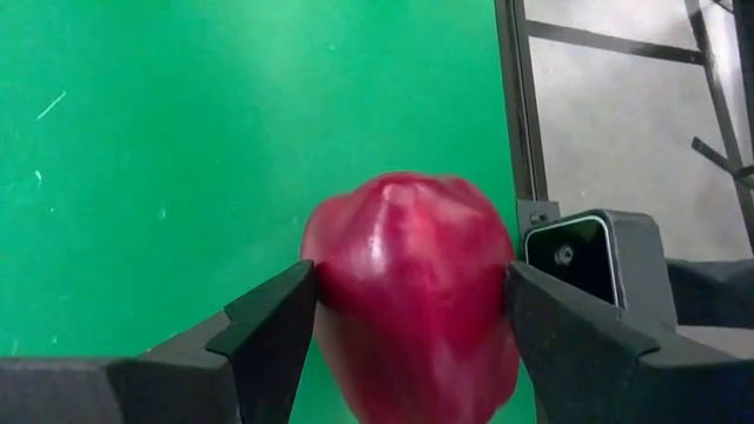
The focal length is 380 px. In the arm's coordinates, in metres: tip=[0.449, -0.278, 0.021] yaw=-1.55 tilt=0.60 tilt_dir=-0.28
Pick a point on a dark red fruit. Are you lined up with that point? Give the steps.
Dark red fruit: at (411, 289)
Where the gripper would land if it went straight down: (414, 282)
Error right in the image ≈ -0.006 m
Error up in the image ≈ -0.002 m
Image right, in the arm's axes = (cos(yaw), sin(yaw)) = (cos(-1.55), sin(-1.55)) = (0.021, -1.000)
Image up, in the arm's axes = (-sin(yaw), cos(yaw)) = (1.000, 0.021)
Move = error right × image right + error up × image up = -0.006 × (0.021, -1.000) + (-0.002) × (1.000, 0.021) = (-0.002, 0.006) m
Goal = tip + move = (0.449, -0.278) + (-0.002, 0.006) = (0.447, -0.272) m
Length of the move = √((-0.002)² + 0.006²) = 0.006 m
Lined up (within 0.02 m)? 0.006 < 0.02, so yes
